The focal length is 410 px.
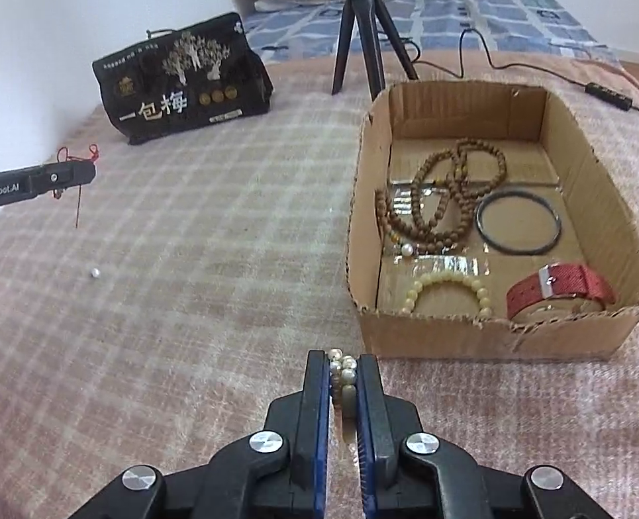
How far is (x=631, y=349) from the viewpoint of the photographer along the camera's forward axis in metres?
0.198

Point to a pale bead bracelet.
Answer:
(451,290)

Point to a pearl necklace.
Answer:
[346, 377]

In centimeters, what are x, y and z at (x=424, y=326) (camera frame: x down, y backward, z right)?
(3.2, -18.8, 5.0)

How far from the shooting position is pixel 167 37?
0.441m

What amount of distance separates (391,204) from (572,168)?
0.511 feet

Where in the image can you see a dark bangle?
[518, 221]

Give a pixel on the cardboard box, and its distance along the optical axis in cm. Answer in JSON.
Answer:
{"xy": [497, 347], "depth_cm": 19.4}

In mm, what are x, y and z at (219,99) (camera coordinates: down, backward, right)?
(-210, -498, -133)

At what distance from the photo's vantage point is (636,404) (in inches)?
6.88

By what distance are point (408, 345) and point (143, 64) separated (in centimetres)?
49.5

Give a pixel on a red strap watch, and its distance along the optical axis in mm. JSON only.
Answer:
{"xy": [560, 290], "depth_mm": 176}

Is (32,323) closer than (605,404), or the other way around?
(605,404)

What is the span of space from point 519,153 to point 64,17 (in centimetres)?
81.2

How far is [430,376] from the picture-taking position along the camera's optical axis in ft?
0.744

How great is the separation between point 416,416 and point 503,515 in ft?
0.114

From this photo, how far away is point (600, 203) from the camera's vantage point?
23.3 cm

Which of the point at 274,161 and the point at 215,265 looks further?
the point at 274,161

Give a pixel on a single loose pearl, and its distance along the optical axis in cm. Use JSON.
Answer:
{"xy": [93, 272], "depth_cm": 35.1}

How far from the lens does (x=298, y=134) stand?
0.451 metres

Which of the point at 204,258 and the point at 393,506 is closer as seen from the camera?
the point at 393,506

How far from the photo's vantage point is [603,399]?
0.185 metres

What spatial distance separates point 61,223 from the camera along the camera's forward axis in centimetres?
43.6
